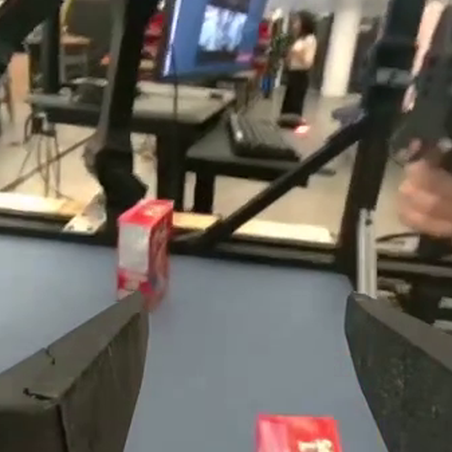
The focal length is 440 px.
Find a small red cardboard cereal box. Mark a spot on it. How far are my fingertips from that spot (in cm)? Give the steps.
Where the fingertips would meet: pixel (249, 312), depth ≈ 11.0 cm
Small red cardboard cereal box: pixel (299, 447), depth ≈ 21.9 cm
Forward = object depth - fingertip depth = 21.9 - 11.0 = 10.9 cm
Right of the fingertips ≈ 3.6 cm
Down from the fingertips ≈ 8.8 cm
Total distance = sqrt(forward^2 + right^2 + down^2) = sqrt(10.9^2 + 3.6^2 + 8.8^2) = 14.5 cm
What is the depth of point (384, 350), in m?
0.09
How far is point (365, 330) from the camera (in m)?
0.10
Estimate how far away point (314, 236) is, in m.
0.79
